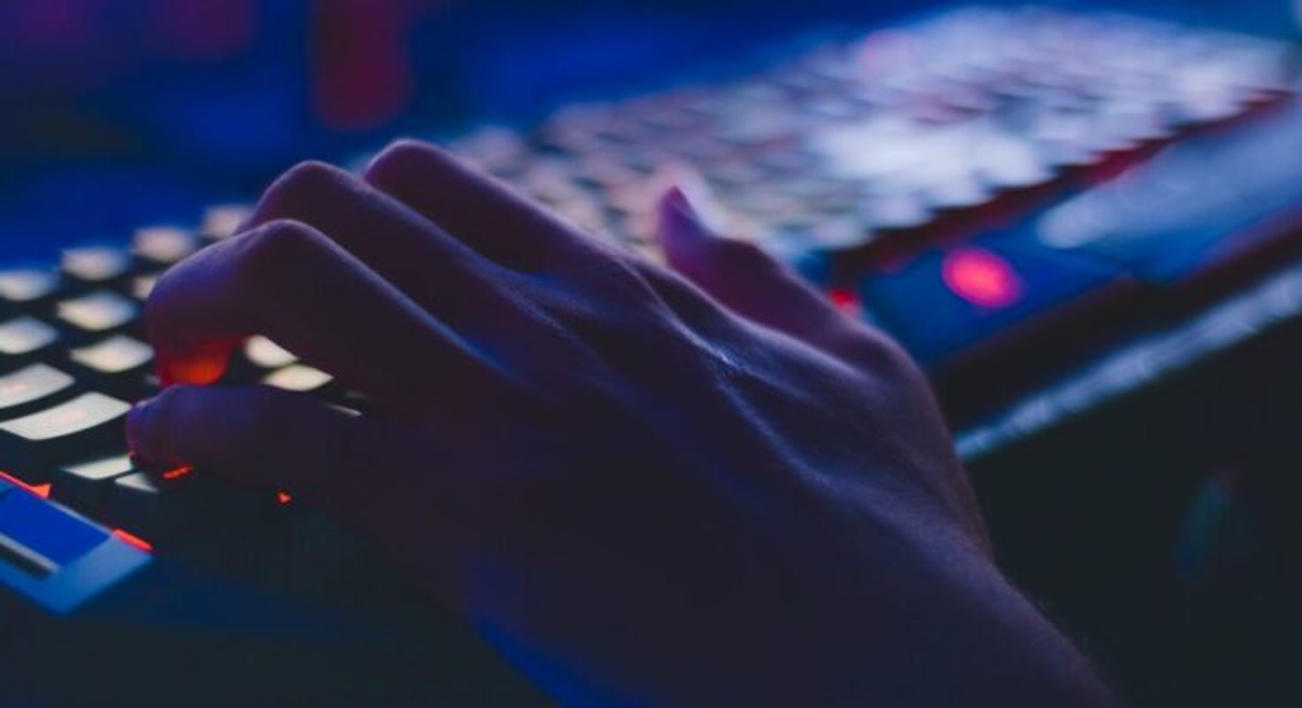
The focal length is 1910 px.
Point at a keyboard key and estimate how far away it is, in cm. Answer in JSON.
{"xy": [116, 365], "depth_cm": 33.6}
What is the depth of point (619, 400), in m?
0.330
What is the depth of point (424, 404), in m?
0.317
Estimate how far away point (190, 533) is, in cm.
29.8
